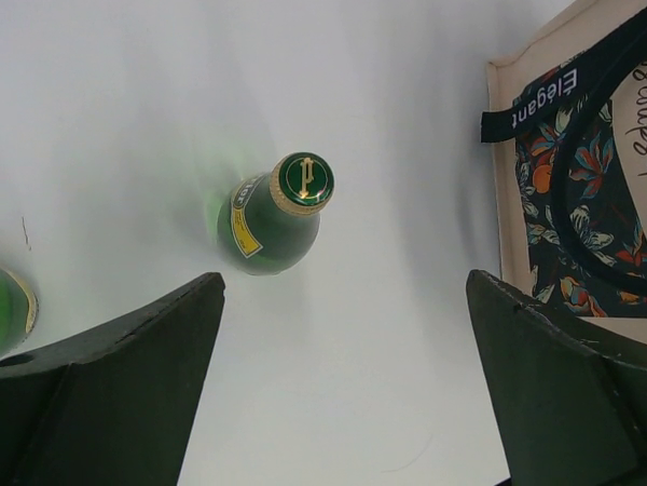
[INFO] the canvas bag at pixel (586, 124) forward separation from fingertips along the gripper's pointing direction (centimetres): 17.9
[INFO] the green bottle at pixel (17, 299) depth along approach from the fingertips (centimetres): 5.1
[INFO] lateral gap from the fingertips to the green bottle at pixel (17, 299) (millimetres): 204 to the left
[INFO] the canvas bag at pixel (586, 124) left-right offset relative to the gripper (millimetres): 181 to the right
